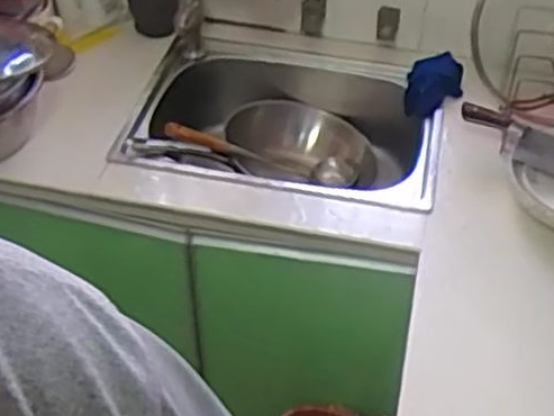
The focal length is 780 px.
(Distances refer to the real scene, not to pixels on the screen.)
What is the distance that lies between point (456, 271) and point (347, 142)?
52.9cm

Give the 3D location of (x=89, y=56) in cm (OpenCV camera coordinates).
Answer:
(-38.7, -31.3, 163.0)

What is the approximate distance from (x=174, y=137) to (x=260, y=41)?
38.2cm

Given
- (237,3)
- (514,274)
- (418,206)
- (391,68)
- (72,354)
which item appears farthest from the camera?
(237,3)

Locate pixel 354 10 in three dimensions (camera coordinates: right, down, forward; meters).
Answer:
(0.162, -0.413, 1.618)

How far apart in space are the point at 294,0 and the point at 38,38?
578 millimetres

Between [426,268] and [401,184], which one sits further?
[401,184]

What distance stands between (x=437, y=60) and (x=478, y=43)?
86 mm

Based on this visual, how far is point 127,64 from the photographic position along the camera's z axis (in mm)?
1651

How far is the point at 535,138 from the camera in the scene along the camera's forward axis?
1328 millimetres

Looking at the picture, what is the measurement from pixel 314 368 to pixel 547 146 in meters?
0.654

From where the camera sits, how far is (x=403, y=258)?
1.235 metres

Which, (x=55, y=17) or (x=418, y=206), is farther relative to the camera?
(x=55, y=17)

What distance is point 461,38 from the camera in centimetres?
153.2

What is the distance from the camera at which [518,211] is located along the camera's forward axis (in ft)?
3.998

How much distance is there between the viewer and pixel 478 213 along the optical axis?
124.7 centimetres

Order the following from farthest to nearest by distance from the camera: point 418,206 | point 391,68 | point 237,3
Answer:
point 237,3 → point 391,68 → point 418,206

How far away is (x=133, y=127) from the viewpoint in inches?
54.68

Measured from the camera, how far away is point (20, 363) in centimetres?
26.0

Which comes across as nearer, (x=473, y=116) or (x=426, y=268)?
(x=426, y=268)

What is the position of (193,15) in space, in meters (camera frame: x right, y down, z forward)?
(-0.158, -0.368, 1.491)

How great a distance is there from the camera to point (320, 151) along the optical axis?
164.3 cm

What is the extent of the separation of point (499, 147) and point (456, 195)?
13.3cm
